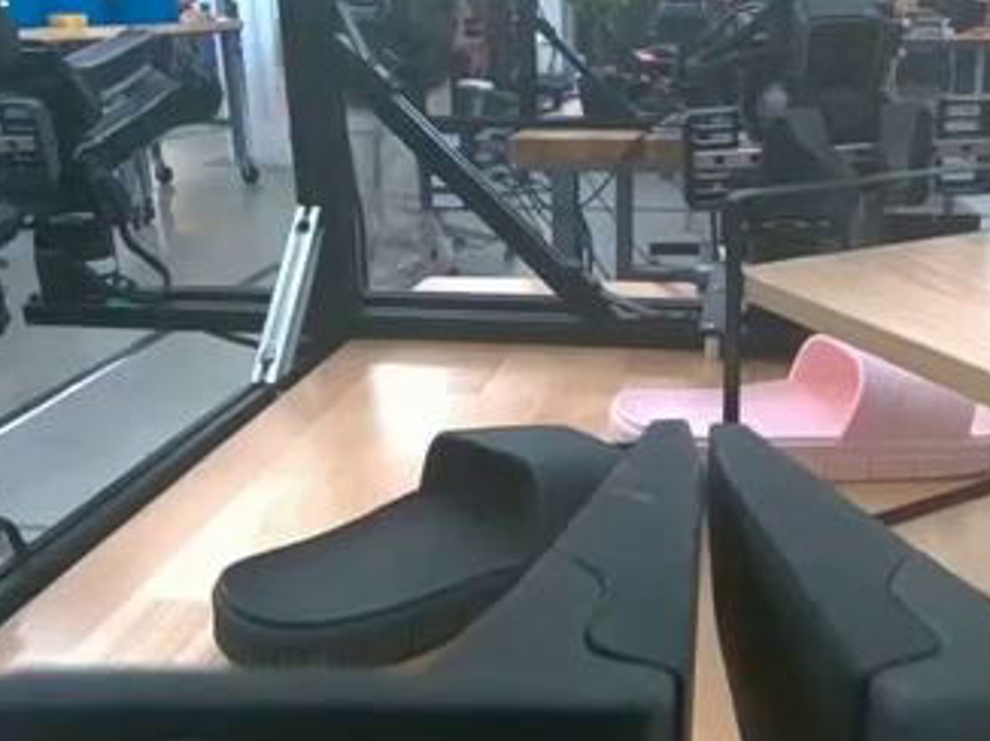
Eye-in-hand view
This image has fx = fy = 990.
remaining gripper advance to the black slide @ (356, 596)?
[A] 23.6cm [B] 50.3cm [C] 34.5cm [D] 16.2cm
A
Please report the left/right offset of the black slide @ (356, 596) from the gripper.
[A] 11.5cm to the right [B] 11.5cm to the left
B
